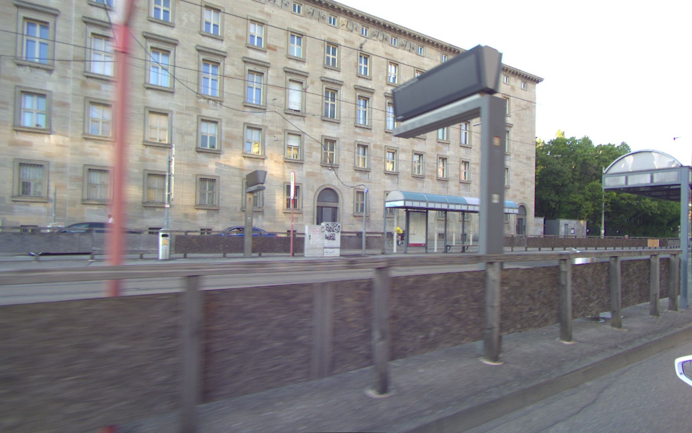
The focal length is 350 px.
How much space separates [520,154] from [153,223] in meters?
41.2

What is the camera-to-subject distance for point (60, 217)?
22.3 meters

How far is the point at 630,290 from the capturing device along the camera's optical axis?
5.66 m

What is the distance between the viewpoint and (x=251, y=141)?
28.5 m

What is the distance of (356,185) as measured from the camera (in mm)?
32820

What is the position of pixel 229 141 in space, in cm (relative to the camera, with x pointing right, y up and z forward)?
(-914, 574, 2733)

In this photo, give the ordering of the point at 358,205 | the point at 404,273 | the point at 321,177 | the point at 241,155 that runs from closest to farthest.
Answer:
the point at 404,273, the point at 241,155, the point at 321,177, the point at 358,205

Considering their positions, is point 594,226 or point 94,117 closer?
point 94,117

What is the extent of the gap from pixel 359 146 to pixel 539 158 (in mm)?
33477

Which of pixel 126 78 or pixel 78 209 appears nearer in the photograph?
pixel 126 78

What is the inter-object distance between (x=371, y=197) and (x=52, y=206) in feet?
76.6

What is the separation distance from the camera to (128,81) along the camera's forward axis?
2159 millimetres

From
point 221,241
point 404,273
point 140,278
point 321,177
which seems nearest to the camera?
point 140,278

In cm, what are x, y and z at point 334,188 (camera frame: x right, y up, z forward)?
(-126, 265, 3170)

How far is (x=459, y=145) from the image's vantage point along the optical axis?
39.4m

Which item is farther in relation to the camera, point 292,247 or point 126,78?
point 292,247

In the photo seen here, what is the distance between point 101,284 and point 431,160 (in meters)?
33.4

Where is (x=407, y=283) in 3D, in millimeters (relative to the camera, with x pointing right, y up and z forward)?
(1577, -1650, 9449)

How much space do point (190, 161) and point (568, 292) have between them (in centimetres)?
2625

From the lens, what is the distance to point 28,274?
8.61m

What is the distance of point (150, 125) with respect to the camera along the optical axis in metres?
25.1

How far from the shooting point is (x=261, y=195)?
93.5 feet

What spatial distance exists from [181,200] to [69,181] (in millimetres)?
6556
